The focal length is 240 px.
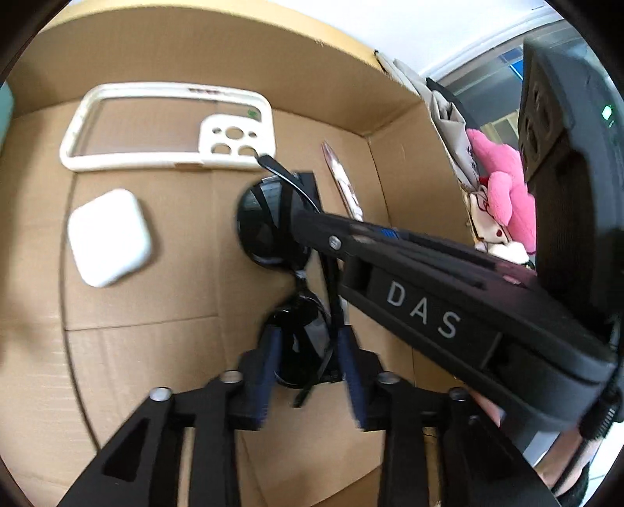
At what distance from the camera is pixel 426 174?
0.187 metres

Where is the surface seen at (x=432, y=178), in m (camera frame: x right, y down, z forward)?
(0.110, -0.081, 0.182)

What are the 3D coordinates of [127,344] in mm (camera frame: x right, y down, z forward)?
(-99, 41, 99)

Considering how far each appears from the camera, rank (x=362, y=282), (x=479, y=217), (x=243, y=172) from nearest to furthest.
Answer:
(x=362, y=282), (x=243, y=172), (x=479, y=217)

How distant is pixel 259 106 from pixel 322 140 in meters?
0.071

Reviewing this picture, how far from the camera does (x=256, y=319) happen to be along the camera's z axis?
0.143 meters

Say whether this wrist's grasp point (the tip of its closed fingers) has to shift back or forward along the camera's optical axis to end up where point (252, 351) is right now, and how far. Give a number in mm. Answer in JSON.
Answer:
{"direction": "back", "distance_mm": 35}

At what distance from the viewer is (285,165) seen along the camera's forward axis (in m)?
0.177

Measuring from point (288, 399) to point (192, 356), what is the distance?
2.68 inches

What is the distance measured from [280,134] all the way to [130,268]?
0.156 metres

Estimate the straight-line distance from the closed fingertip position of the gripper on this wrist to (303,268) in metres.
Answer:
0.042

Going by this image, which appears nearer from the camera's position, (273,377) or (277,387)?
(273,377)

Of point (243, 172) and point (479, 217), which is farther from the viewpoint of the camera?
point (479, 217)

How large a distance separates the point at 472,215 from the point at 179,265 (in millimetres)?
509

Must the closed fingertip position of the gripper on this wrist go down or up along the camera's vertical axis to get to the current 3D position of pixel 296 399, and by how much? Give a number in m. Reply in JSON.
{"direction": "down", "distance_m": 0.048}

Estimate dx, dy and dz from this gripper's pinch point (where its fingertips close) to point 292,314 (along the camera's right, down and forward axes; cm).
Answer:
(-0.9, -0.9, 0.5)

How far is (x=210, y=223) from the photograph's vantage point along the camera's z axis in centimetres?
13.8

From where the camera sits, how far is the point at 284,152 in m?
0.179

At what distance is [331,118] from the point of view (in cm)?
20.6

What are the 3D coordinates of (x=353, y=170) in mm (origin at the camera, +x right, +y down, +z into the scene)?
(45, -98, 220)

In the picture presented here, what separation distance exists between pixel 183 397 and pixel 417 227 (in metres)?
0.214

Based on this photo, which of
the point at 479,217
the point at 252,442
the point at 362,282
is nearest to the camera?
the point at 362,282

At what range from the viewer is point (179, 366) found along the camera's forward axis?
11.3 centimetres

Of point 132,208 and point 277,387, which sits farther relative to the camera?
point 277,387

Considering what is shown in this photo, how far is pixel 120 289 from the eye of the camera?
103 mm

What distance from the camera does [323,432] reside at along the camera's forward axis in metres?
0.149

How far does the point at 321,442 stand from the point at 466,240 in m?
0.192
